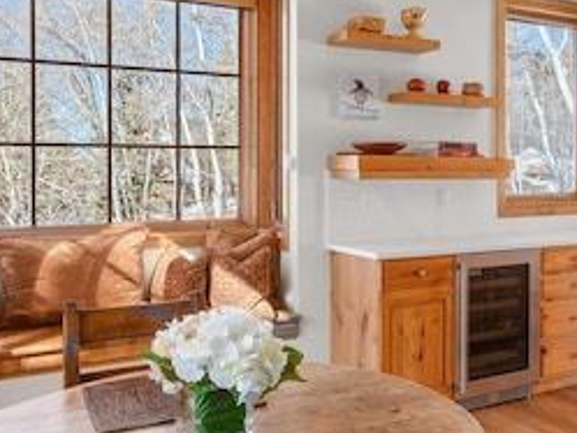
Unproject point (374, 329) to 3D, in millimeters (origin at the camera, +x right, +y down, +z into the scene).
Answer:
(431, 552, 3589)

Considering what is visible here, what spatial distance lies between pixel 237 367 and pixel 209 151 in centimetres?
299

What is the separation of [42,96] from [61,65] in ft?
0.59

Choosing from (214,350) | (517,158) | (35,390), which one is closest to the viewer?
(214,350)

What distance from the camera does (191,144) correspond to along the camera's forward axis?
13.9ft

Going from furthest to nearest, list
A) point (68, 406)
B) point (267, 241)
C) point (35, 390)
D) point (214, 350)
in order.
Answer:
point (267, 241)
point (35, 390)
point (68, 406)
point (214, 350)

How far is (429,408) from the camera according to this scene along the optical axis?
64.3 inches

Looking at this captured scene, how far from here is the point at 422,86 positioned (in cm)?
408

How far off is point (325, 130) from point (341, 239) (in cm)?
60

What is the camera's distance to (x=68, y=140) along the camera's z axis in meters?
3.99

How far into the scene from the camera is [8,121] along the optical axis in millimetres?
3893

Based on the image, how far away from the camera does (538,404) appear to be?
3.91 metres

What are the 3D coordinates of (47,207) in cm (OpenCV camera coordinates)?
(-118, -5, 399)

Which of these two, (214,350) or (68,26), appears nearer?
(214,350)

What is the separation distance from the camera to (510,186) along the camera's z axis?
476 centimetres

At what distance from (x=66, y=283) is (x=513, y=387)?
237 centimetres

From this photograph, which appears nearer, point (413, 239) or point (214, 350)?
point (214, 350)

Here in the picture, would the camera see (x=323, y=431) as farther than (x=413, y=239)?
No

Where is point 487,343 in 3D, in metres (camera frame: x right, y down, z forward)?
(1.07, 0.68, 3.84)

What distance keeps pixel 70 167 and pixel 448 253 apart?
1.99 m

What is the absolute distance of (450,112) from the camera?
4367 millimetres

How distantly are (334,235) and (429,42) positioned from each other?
1.19m

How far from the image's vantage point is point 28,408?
178cm
